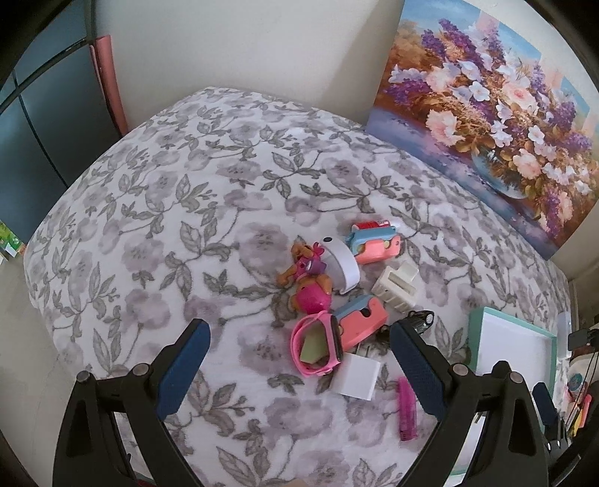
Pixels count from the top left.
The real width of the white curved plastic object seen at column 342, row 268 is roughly 0.034 m.
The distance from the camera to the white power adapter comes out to 0.192 m.
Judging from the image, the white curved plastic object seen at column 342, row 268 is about 0.063 m long.
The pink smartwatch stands 0.040 m high.
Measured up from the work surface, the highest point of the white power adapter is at 0.025 m.
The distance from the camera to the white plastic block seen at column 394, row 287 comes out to 0.235 m.
